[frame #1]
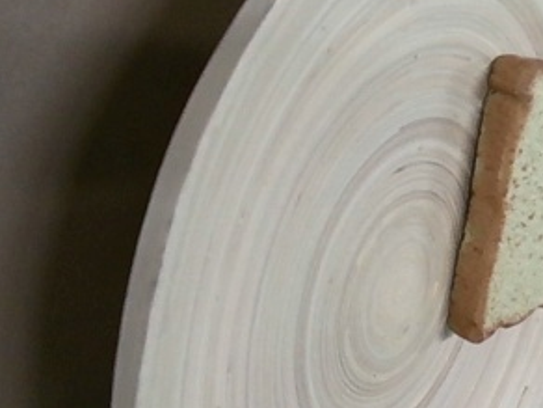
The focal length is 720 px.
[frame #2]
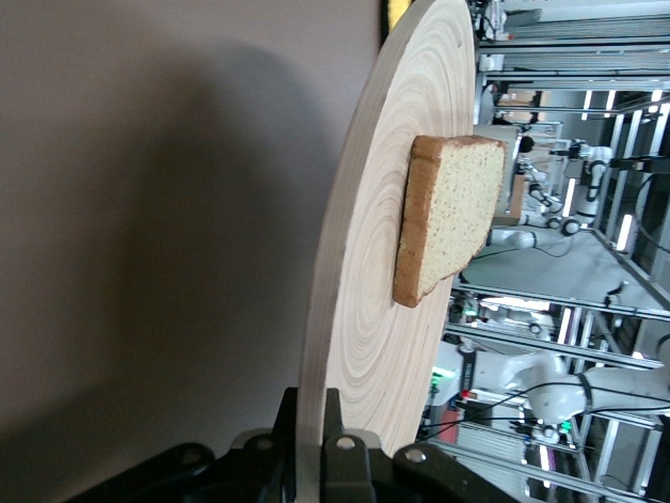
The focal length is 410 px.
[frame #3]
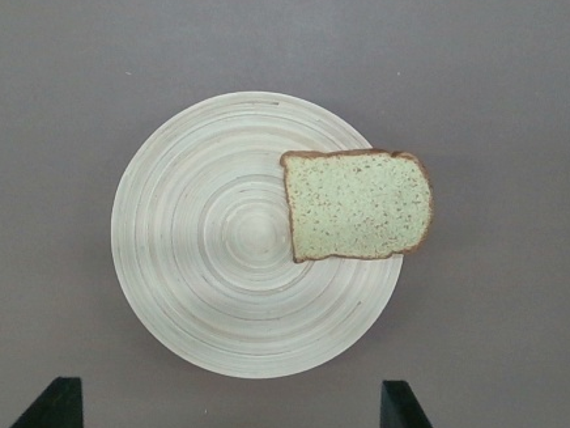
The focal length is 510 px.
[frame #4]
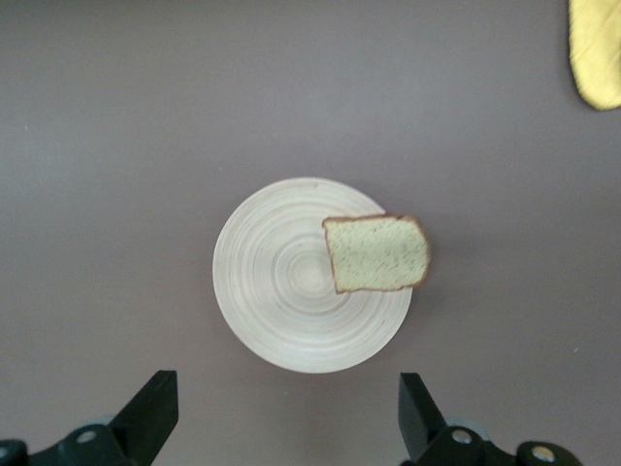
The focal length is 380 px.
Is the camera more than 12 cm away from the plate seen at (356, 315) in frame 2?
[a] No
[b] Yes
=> [b]
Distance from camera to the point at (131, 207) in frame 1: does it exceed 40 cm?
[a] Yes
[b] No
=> [b]
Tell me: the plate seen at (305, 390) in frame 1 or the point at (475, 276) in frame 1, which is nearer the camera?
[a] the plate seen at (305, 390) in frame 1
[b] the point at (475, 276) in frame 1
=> [a]
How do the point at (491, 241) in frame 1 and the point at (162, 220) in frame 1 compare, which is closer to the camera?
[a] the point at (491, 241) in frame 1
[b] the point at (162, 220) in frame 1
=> [b]
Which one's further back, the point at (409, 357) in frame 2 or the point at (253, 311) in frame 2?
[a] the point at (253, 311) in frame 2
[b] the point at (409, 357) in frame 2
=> [b]
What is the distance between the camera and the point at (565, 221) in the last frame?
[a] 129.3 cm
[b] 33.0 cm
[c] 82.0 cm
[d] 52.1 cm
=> [d]
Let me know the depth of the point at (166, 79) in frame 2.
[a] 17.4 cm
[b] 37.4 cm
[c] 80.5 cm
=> [a]
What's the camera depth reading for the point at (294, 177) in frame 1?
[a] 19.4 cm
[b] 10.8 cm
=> [a]
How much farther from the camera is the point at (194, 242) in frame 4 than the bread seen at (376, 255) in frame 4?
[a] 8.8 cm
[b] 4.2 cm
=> [a]
